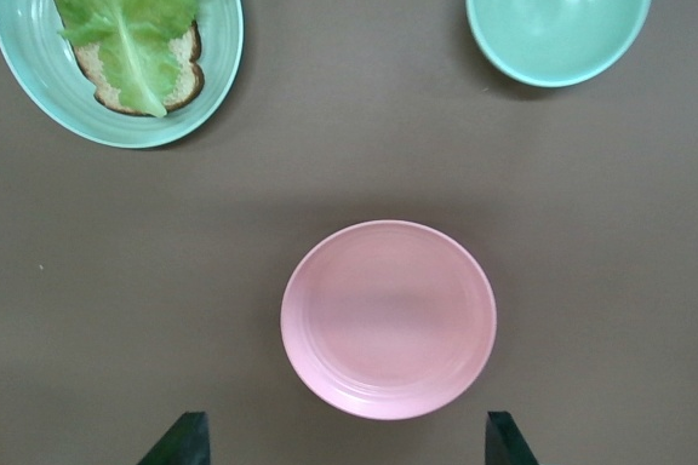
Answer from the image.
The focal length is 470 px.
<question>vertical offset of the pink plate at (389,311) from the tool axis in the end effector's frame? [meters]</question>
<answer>You'd move 0.028m down.</answer>
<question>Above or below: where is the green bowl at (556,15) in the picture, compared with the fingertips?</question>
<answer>The green bowl at (556,15) appears above the fingertips in the picture.</answer>
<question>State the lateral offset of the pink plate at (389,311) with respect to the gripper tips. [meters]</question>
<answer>0.021m to the right, approximately.</answer>
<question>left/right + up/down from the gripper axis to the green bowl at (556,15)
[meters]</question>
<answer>You'd move 0.157m to the right and 0.232m up.</answer>
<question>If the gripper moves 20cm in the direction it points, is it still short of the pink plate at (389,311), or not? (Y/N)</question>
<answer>Y</answer>
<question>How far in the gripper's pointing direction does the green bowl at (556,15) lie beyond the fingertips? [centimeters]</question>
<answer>That'd be 24.1cm.</answer>
